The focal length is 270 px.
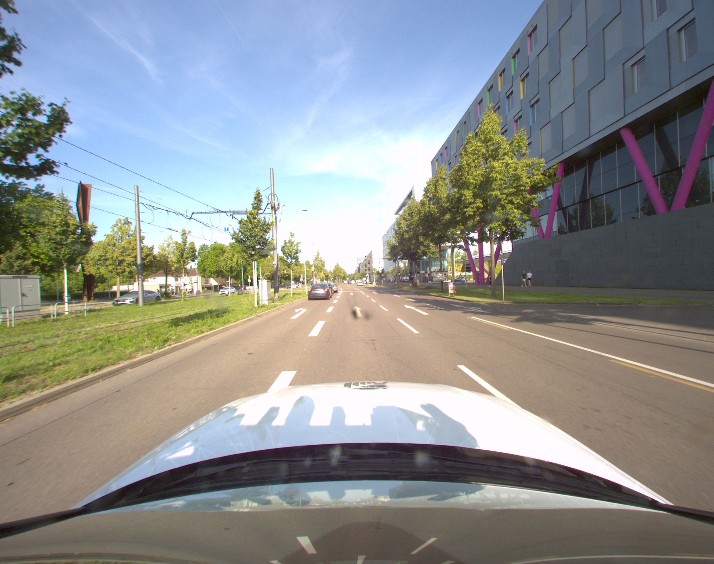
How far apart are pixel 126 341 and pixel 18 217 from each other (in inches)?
1679

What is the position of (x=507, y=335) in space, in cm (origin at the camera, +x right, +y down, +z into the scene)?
(395, 147, 727)

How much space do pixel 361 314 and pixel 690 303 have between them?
1374cm

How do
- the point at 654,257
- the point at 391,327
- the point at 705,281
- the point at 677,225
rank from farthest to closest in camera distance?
the point at 654,257 → the point at 677,225 → the point at 705,281 → the point at 391,327

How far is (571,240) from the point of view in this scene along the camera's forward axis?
79.8ft

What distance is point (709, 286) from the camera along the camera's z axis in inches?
598

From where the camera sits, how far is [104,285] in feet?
222

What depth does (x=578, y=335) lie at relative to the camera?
6.90 metres

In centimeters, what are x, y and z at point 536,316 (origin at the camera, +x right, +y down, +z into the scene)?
(700, 141, 1075)

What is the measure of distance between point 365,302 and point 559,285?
19.6m

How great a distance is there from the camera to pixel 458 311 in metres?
13.1

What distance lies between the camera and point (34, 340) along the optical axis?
8526 mm

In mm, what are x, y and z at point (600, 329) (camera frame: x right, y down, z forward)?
(6961, 1412, 7813)

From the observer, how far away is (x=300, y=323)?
10.2 metres

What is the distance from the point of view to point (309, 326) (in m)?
9.53

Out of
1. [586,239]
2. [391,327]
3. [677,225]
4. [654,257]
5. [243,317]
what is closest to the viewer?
[391,327]

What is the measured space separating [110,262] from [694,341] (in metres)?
48.4

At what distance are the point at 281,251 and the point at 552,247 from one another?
87.5 ft

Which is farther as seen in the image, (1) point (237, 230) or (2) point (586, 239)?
(2) point (586, 239)

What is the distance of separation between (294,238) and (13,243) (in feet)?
110

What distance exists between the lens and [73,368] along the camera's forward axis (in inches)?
178

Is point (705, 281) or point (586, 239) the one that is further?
point (586, 239)
